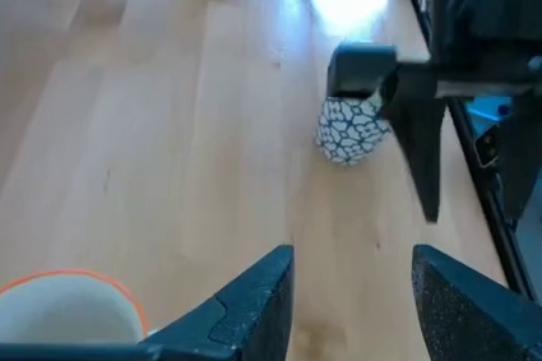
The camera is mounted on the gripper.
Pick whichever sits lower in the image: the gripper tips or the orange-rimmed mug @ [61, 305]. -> The orange-rimmed mug @ [61, 305] is lower in the image.
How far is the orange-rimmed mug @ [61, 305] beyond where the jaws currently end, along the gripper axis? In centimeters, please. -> 9.7 cm.
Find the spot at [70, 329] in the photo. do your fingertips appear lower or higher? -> In the photo, the fingertips appear higher than the spot at [70, 329].
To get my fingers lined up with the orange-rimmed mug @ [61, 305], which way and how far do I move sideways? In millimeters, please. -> My estimate is 152 mm left.
